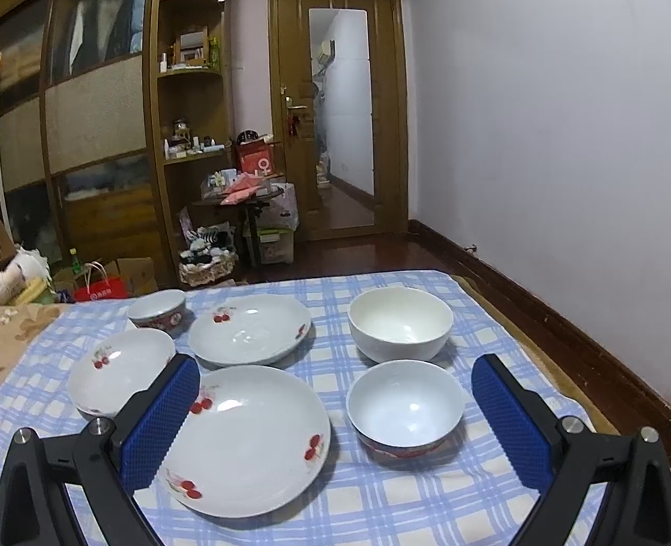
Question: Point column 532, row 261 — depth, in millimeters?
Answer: Roughly 1191 millimeters from the viewpoint.

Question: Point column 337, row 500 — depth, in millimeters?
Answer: Roughly 230 millimeters from the viewpoint.

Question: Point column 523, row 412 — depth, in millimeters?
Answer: Roughly 70 millimeters from the viewpoint.

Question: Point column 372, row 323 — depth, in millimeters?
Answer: Roughly 452 millimeters from the viewpoint.

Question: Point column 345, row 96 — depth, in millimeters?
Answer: Roughly 1934 millimeters from the viewpoint.

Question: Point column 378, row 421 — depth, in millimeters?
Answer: Roughly 317 millimeters from the viewpoint.

